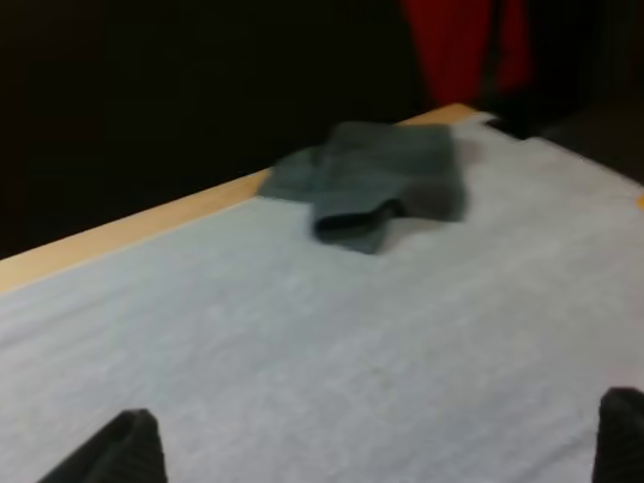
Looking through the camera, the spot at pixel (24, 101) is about 0.678 m away.
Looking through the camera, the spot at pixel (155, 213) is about 0.705 m away.
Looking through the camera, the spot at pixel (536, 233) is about 0.645 m away.
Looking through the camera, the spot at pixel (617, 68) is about 0.931 m away.
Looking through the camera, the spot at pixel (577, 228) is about 0.649 m away.
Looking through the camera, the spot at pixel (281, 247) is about 0.639 m away.
